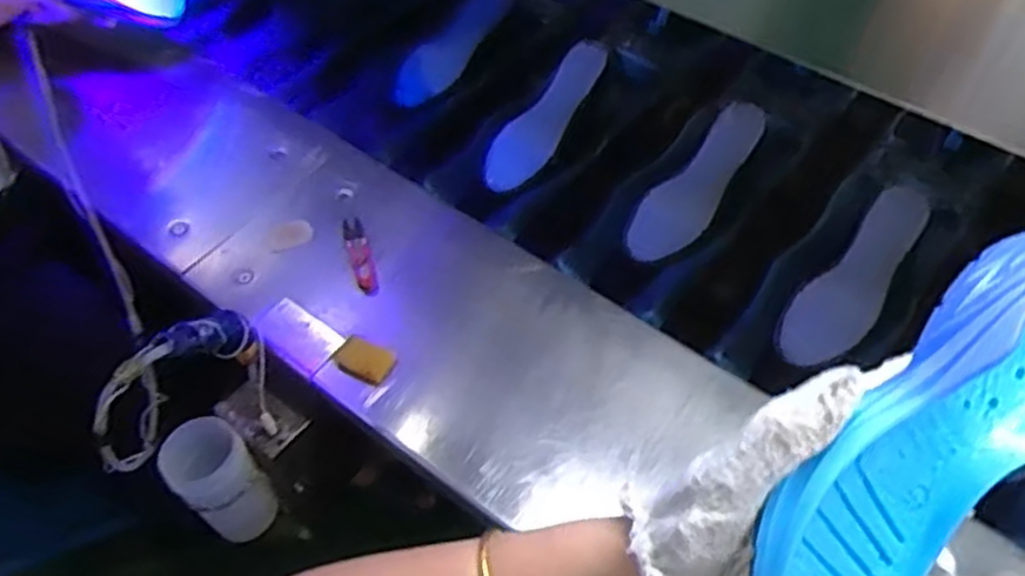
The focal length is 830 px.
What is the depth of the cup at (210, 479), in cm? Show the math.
Edges: (173, 431), (269, 527)
True span ≈ 13.6 cm
Span in the image = √((269 - 173)² + (527 - 431)²) = 136 px
Depth = focal length × true span / span in the image = 830 × 13.6 / 136 = 83.0 cm
